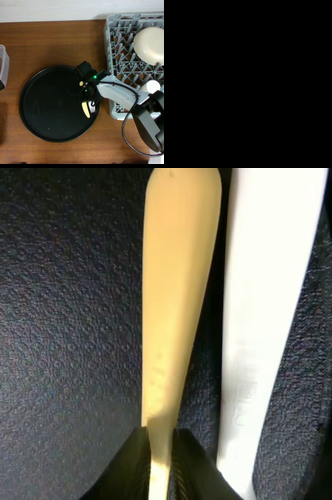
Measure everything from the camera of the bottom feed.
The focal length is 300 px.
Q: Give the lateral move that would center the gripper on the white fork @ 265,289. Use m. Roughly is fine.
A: Probably 0.03 m right.
